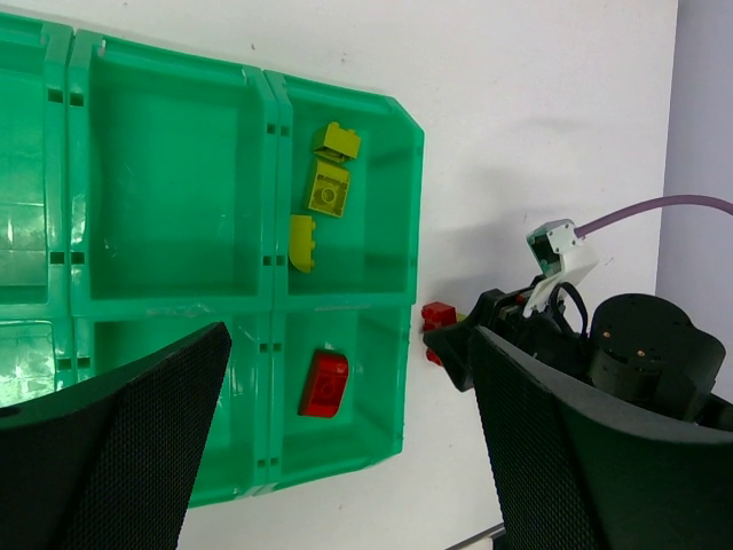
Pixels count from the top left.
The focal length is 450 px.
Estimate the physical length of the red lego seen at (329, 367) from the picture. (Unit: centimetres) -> 6.0 centimetres
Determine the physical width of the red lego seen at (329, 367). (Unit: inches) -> 1.4 inches
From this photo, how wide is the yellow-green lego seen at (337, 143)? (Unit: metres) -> 0.037 metres
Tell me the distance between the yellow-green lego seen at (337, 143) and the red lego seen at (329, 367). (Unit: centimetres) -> 19.7 centimetres
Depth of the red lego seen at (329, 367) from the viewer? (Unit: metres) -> 0.409 metres
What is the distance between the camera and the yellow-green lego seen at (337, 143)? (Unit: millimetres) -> 372 millimetres
